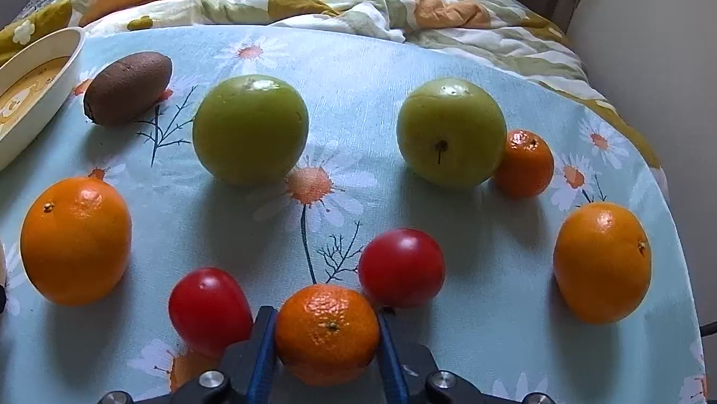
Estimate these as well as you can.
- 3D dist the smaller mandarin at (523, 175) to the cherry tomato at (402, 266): 0.09m
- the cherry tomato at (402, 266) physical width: 0.03m
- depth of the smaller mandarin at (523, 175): 0.14m
